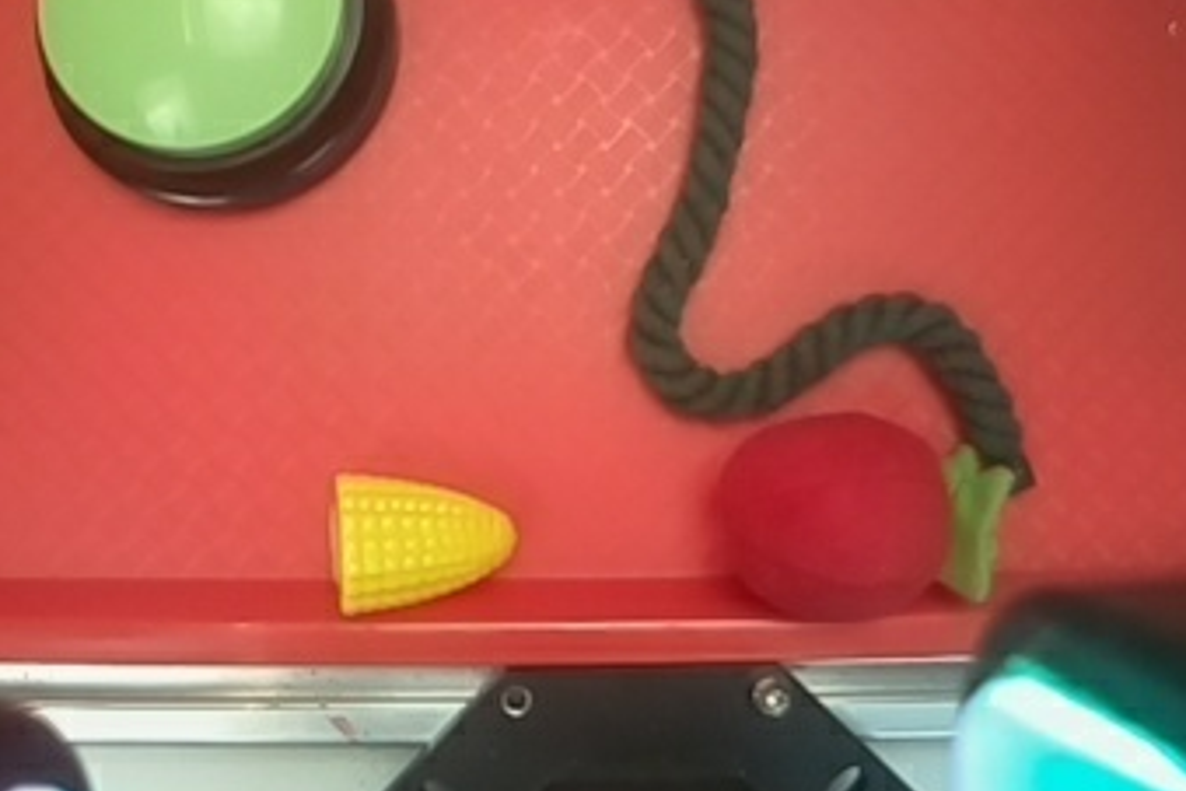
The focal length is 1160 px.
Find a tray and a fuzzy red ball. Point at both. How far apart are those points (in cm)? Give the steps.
Tray: at (1170, 201), depth ≈ 29.1 cm
Fuzzy red ball: at (834, 516), depth ≈ 24.7 cm
Difference in the image plane ≈ 12.3 cm
Depth difference = 29.1 − 24.7 = 4.4 cm
Distance = √(difference in the image plane² + depth difference²) = √(12.3² + 4.4²) = 13.1 cm
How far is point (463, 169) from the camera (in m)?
0.288
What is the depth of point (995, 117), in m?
0.291
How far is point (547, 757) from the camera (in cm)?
26.3
